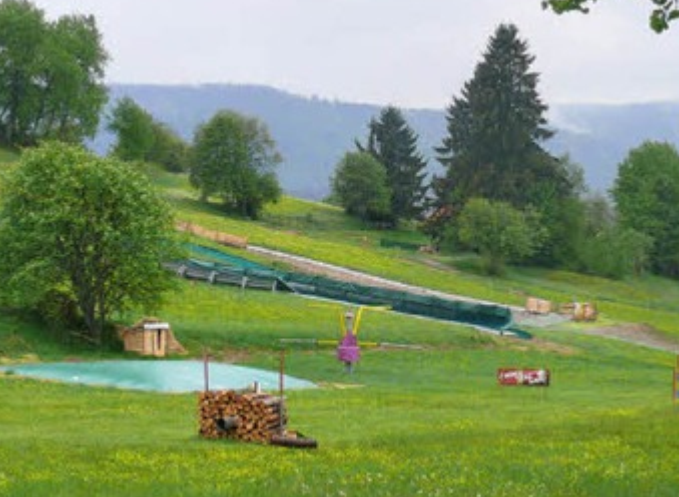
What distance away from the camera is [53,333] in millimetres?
48926

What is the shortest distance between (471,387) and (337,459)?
22.6 metres

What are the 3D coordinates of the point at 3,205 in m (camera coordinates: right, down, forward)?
(-14.69, -1.92, 49.60)

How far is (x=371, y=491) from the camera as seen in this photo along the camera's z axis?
19028 mm

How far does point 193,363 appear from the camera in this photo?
46.7 meters

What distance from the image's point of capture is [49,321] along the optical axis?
50.0 metres

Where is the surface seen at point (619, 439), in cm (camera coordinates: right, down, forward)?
(698, 477, 2691)

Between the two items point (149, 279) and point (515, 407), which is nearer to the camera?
point (515, 407)

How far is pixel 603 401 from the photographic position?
41.4 m

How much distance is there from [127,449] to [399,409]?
43.0 ft

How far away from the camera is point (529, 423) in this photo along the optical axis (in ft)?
102

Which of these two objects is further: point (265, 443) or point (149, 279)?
point (149, 279)

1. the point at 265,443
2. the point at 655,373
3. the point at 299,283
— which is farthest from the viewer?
the point at 299,283

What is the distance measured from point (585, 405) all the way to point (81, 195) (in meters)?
23.7

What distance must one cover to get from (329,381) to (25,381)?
39.8 feet

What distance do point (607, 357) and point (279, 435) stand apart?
4105 cm

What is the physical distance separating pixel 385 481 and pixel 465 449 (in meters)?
5.11

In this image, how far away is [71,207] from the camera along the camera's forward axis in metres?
48.1

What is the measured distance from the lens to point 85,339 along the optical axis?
161ft

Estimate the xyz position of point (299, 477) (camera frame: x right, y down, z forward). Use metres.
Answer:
(-0.72, 4.23, 20.48)

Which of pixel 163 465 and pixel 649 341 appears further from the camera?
pixel 649 341

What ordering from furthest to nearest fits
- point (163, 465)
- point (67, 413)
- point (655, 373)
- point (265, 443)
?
point (655, 373)
point (67, 413)
point (265, 443)
point (163, 465)

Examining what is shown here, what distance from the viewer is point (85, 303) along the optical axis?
49175 millimetres
